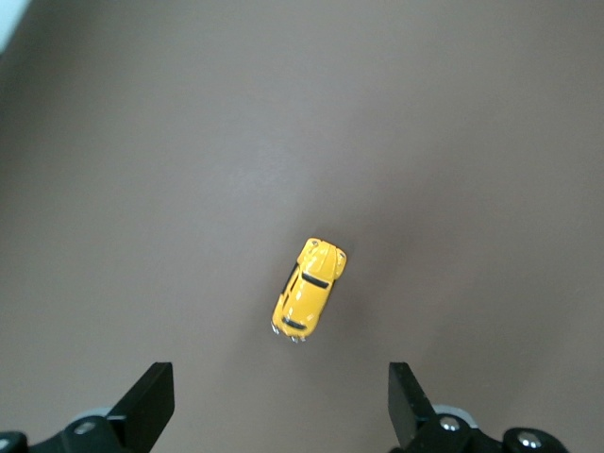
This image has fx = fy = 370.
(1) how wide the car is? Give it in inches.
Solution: 1.8in
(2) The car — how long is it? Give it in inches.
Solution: 4.2in
